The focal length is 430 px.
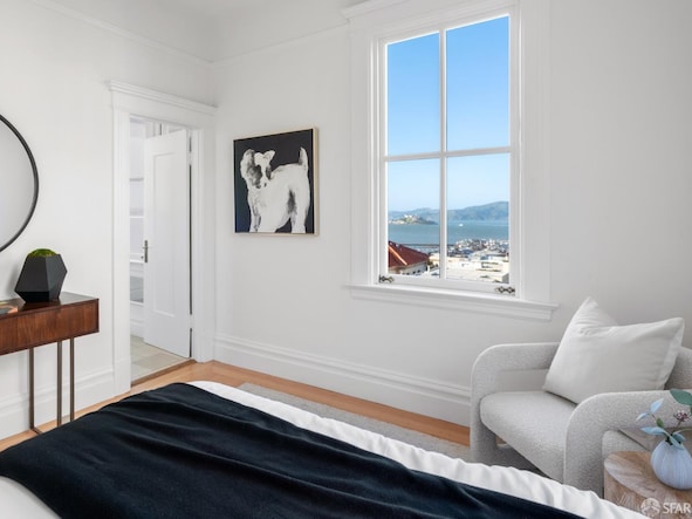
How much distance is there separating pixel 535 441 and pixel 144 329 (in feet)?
12.6

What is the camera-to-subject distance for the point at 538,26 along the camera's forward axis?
233 centimetres

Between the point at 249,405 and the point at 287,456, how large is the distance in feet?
1.23

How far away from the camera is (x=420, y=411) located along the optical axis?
9.15 feet

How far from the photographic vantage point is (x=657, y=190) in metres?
2.08

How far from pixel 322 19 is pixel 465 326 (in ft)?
7.71

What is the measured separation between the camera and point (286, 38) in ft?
10.8

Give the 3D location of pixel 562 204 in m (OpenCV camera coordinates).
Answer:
(1.16, -0.30, 2.33)

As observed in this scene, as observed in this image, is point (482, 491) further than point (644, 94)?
No

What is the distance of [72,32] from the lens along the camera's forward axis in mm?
2779

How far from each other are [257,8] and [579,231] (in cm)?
291

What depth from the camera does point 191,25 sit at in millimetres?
3561

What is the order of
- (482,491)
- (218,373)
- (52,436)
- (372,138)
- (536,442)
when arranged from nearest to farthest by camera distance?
(482,491) → (52,436) → (536,442) → (372,138) → (218,373)

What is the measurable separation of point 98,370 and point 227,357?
1.03 m

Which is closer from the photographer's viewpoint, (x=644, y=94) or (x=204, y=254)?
(x=644, y=94)

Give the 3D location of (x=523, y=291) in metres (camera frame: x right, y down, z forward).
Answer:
(1.01, 0.18, 2.46)

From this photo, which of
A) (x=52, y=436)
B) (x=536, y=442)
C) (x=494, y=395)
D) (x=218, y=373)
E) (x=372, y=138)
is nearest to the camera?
(x=52, y=436)

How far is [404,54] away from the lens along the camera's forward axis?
2.84 metres

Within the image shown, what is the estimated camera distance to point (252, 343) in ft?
11.8

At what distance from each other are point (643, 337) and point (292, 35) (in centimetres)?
298

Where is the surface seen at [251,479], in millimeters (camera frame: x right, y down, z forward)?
(-235, 546, 1074)

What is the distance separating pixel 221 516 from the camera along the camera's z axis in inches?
37.2

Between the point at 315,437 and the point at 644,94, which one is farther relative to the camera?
the point at 644,94
